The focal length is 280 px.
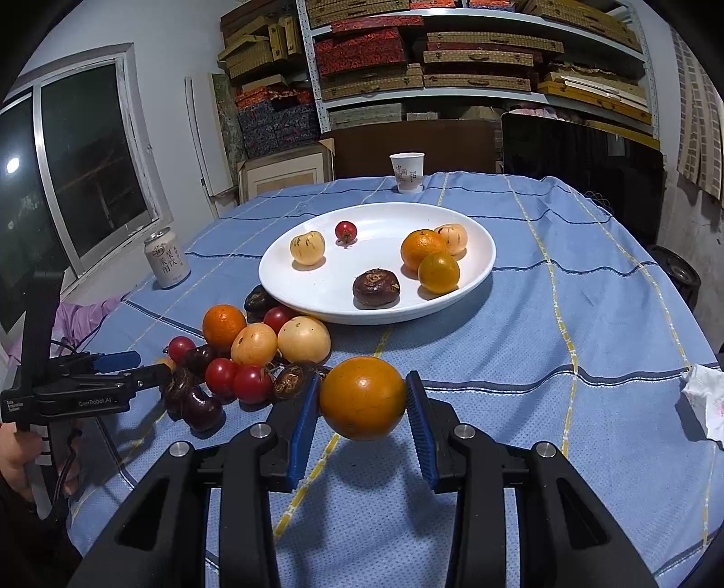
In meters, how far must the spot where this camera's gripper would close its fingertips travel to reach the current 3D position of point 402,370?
0.075

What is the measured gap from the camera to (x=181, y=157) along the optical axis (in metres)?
1.120

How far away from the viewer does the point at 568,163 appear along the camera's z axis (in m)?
0.898

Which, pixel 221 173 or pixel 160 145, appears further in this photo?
pixel 221 173

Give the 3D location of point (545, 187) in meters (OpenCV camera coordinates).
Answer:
(0.423, -0.284, 0.505)

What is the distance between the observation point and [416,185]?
53.7cm

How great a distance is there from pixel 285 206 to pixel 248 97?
4.564 feet

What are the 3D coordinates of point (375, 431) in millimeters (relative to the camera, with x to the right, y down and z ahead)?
(5, 51, 108)

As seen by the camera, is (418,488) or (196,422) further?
(196,422)

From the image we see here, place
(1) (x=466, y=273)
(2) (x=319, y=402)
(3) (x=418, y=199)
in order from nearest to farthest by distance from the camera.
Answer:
1. (2) (x=319, y=402)
2. (1) (x=466, y=273)
3. (3) (x=418, y=199)

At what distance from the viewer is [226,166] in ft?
4.667

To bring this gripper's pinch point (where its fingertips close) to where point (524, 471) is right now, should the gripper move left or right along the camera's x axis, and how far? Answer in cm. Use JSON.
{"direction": "right", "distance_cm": 4.6}

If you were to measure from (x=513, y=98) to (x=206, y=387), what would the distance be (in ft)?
5.033

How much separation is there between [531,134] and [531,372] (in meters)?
1.273

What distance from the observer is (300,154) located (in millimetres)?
1332

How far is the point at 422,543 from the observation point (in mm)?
99

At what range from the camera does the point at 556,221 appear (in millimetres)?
340

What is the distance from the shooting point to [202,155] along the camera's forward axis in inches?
48.64

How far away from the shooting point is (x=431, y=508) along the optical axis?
0.377 ft

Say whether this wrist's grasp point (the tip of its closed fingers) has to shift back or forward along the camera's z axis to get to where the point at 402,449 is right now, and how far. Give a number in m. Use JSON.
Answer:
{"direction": "forward", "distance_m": 0.019}

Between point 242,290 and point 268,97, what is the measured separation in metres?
1.662

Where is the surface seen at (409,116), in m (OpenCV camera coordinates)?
(0.231, -0.974, 1.162)

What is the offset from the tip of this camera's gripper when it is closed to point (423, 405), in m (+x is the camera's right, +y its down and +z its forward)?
(0.020, -0.002, -0.035)

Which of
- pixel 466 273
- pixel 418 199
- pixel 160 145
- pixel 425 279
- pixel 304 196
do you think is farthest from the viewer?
pixel 160 145

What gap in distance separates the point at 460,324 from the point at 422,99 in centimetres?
140.0

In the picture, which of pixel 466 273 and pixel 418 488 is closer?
pixel 418 488

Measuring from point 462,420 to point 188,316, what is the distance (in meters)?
0.327
